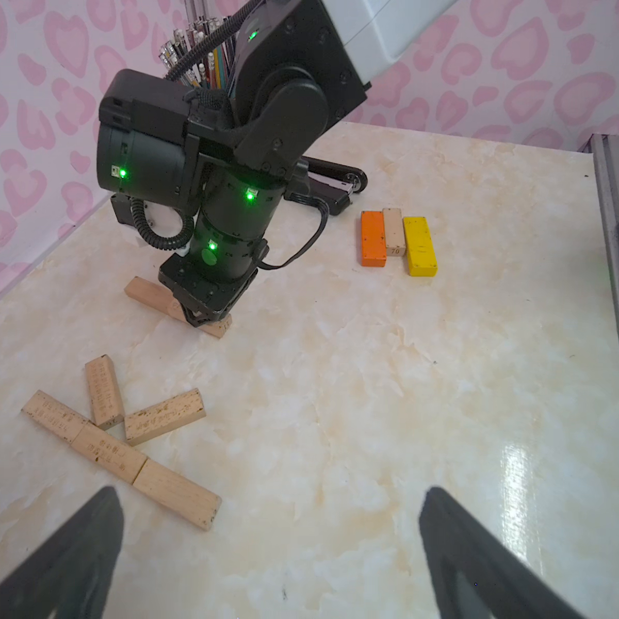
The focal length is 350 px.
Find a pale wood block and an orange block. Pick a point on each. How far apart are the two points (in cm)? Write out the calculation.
Pale wood block: at (183, 409), depth ≈ 33.9 cm
Orange block: at (372, 217), depth ≈ 46.9 cm
Offset in the image plane ≈ 30.3 cm
Depth offset = 46.9 - 33.9 = 13.0 cm
Straight-line distance = √(offset in the image plane² + depth offset²) = √(30.3² + 13.0²) = 33.0 cm
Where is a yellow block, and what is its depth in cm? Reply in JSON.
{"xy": [420, 256], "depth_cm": 42.1}
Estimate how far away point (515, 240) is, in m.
0.445
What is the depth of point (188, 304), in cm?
30.3
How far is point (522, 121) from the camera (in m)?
0.577
